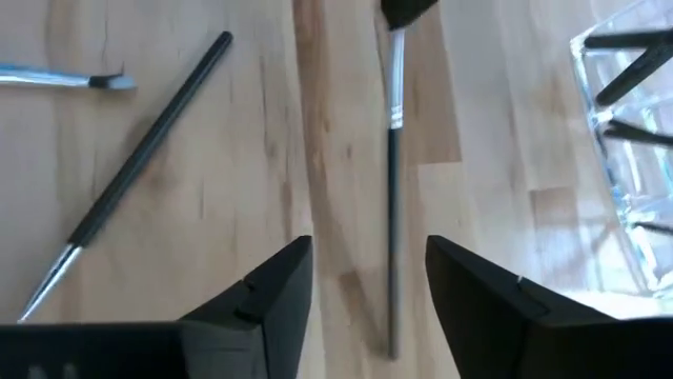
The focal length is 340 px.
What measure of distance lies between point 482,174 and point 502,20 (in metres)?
0.104

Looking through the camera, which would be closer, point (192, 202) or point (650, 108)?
point (192, 202)

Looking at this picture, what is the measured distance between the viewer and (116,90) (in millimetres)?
135

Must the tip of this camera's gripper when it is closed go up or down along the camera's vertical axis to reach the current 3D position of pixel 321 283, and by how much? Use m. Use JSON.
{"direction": "down", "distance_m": 0.023}

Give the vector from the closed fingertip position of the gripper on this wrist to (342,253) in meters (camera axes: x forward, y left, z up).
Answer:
(0.048, 0.010, -0.011)

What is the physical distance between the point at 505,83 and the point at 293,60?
0.130m

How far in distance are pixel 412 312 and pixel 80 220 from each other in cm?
14.5

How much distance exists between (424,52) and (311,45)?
0.065 m

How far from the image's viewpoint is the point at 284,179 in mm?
153

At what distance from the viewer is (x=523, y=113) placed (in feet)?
0.683

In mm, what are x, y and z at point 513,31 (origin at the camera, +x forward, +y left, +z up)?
(217, -110, 101)

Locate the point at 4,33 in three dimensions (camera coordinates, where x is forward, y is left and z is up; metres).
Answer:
(0.126, 0.125, 0.058)

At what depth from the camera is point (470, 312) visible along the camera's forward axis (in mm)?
78

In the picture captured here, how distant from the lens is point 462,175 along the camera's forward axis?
18.6 cm

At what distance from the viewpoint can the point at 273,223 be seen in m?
0.148

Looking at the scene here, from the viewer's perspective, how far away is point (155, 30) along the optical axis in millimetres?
144

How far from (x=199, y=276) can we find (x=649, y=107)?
0.324 metres

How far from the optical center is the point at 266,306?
6.2cm

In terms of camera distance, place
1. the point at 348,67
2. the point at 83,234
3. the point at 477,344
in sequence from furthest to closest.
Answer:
the point at 348,67 > the point at 83,234 > the point at 477,344

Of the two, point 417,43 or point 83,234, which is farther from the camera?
point 417,43

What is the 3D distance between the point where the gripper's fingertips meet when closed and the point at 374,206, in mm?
58

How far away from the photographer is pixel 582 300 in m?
0.202

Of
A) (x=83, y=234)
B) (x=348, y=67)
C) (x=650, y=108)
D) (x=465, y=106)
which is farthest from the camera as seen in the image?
(x=650, y=108)

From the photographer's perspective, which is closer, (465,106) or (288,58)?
(288,58)

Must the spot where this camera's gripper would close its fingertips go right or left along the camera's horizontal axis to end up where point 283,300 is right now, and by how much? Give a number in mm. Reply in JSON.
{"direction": "left", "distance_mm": 22}

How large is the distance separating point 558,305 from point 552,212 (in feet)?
0.539

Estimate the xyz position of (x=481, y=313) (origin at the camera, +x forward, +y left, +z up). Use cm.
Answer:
(7.4, -3.0, -2.7)
